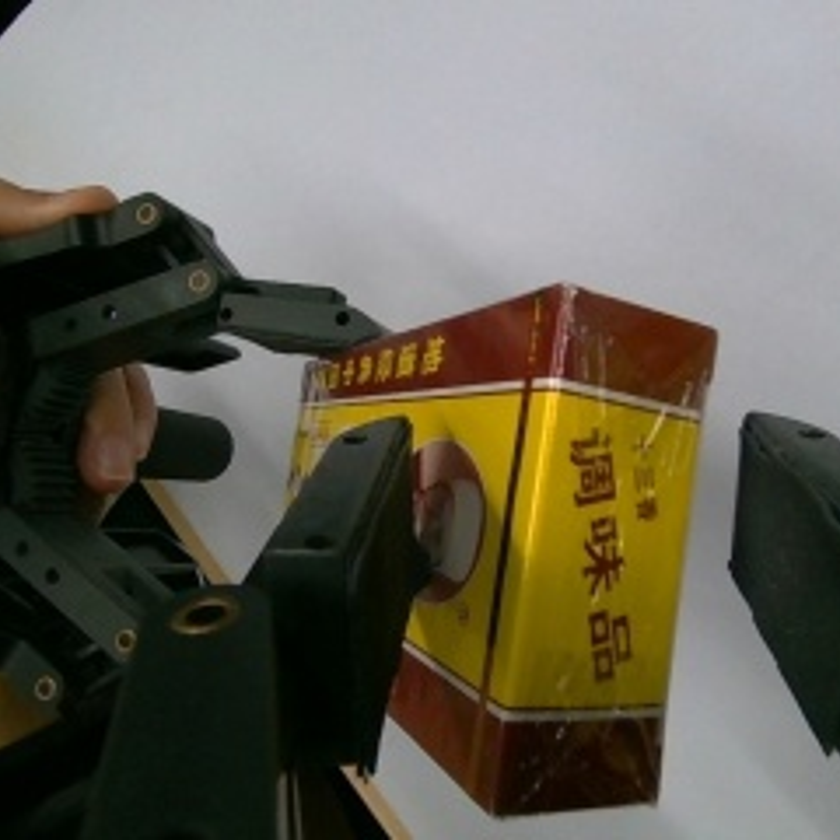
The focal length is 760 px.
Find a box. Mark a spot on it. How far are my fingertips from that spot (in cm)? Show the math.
Where the fingertips would meet: at (573, 465), depth ~ 11.2 cm
Box: at (526, 568), depth ~ 9.3 cm
Forward = object depth - fingertip depth = 9.3 - 11.2 = -1.9 cm
Right of the fingertips ~ -0.7 cm
Down from the fingertips ~ 1.2 cm
Straight-line distance = sqrt(forward**2 + right**2 + down**2) = sqrt((-1.9)**2 + (-0.7)**2 + 1.2**2) = 2.4 cm
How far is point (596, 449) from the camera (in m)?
0.10
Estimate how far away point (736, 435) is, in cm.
26.6
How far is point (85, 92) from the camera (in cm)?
42.4
